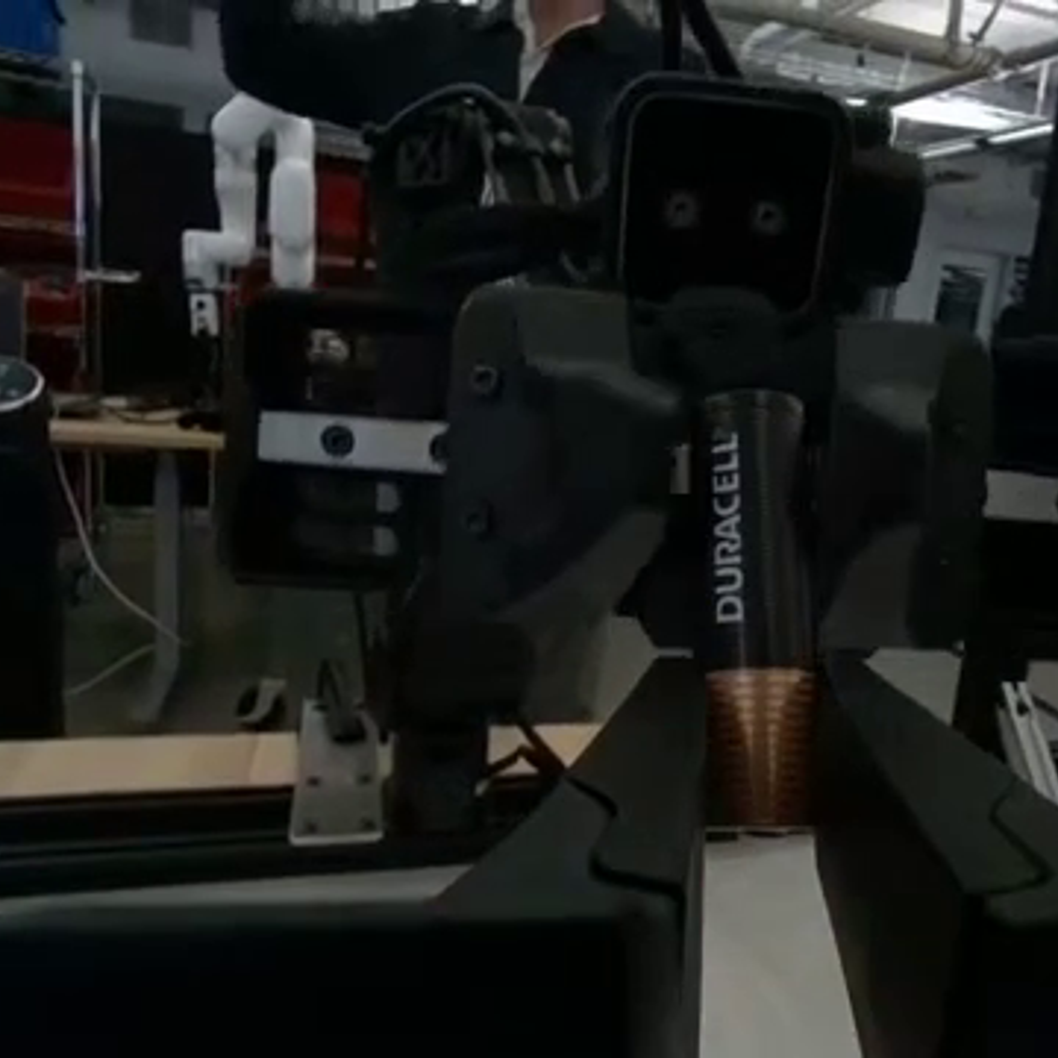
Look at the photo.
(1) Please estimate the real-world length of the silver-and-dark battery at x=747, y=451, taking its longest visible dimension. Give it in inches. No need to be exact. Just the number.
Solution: 2
